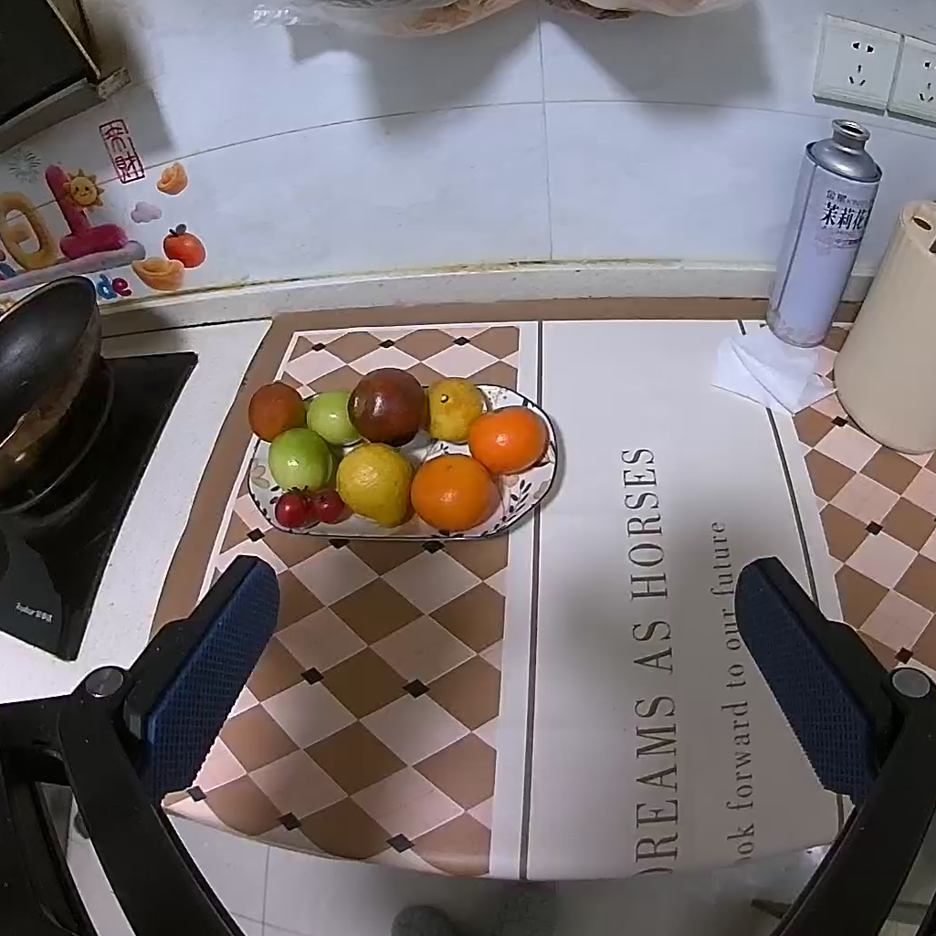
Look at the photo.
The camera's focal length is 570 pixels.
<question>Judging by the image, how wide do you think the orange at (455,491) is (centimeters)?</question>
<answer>6.3 centimeters, roughly.</answer>
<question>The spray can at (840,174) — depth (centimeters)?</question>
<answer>41.0 centimeters from the camera.</answer>
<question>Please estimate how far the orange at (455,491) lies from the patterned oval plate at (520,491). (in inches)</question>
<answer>Around 2.7 inches, point to point.</answer>
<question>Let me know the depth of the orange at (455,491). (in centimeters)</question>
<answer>It's about 41.6 centimeters away.</answer>
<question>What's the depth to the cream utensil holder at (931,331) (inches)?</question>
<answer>I'd say 14.4 inches.</answer>
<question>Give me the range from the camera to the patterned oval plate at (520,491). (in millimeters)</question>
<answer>About 461 millimeters from the camera.</answer>
